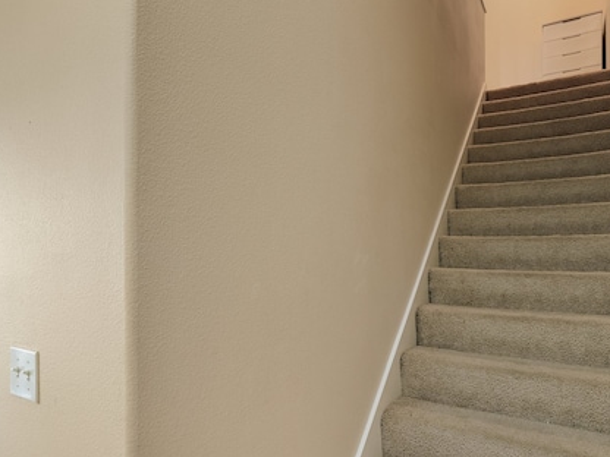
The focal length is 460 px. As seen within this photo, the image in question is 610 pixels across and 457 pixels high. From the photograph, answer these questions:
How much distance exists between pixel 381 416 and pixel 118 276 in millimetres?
1259

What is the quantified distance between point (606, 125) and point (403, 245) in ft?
6.98

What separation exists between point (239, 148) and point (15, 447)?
31.2 inches

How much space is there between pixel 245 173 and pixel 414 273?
133 cm

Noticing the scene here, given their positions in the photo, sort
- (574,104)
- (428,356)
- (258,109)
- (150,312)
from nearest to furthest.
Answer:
1. (150,312)
2. (258,109)
3. (428,356)
4. (574,104)

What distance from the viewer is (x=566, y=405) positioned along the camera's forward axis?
5.32ft

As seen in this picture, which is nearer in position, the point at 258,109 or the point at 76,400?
the point at 76,400

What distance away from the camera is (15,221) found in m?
0.91

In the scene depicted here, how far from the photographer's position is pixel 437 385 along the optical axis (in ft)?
5.95

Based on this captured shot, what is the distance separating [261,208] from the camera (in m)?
1.07

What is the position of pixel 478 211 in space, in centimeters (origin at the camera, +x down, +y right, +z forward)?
(-9, 97, 267)

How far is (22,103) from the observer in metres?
0.91

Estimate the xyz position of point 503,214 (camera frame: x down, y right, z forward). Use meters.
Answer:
(-0.07, 1.09, 2.62)

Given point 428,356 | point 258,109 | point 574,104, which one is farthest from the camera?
point 574,104

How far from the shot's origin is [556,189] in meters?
2.72

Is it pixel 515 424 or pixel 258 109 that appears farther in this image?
pixel 515 424

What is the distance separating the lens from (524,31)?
588cm

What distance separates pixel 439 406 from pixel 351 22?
1427 millimetres

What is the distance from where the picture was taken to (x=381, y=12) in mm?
1831

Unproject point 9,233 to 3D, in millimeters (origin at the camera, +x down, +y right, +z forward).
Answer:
(11, -622, 921)

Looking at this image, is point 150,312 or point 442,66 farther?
point 442,66

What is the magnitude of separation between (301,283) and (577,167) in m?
2.38

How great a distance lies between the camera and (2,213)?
94 centimetres
